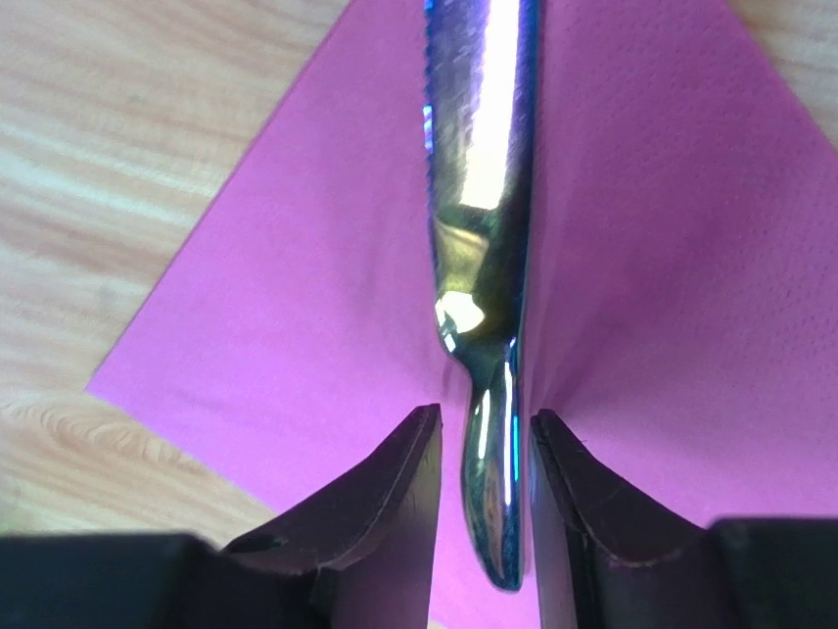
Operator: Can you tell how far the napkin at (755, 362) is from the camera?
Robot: 12.6 cm.
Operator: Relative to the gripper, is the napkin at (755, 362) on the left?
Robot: No.
